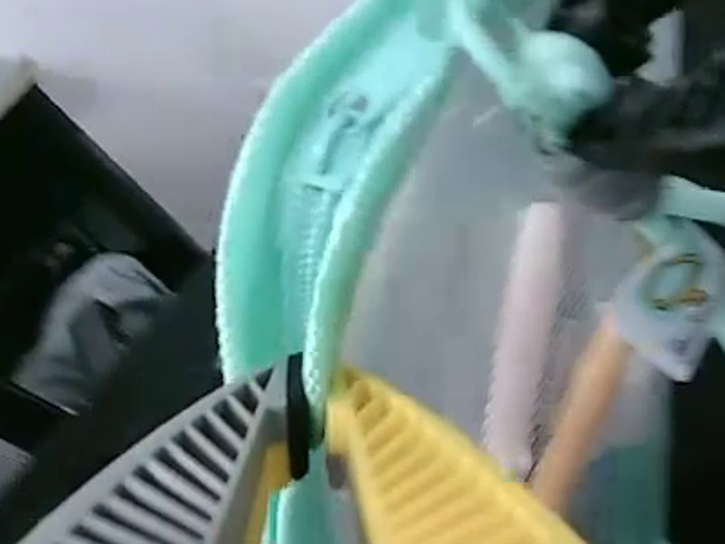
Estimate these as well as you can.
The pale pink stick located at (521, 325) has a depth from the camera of 16.1 centimetres.
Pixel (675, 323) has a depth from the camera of 16.1 centimetres.
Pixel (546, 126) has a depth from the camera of 13.6 centimetres.
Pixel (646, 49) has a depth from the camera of 13.7 centimetres.
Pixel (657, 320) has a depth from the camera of 16.1 centimetres.
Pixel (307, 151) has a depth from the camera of 14.1 centimetres.
